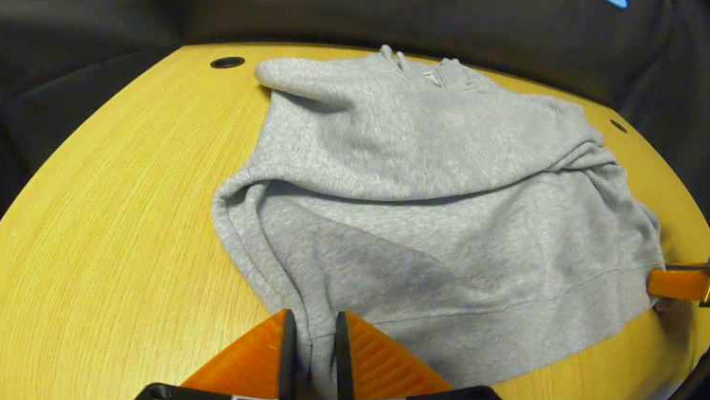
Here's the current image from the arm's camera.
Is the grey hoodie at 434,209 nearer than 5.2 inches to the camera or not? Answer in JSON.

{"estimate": false}

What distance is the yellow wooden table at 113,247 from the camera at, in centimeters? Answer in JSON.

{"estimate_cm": 15.0}

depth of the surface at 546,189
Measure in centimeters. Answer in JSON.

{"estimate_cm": 21.0}

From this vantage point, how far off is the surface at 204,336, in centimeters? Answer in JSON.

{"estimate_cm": 12.6}

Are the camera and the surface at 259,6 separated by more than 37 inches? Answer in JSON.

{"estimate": false}

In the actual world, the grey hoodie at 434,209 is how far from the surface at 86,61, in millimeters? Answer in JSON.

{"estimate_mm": 620}

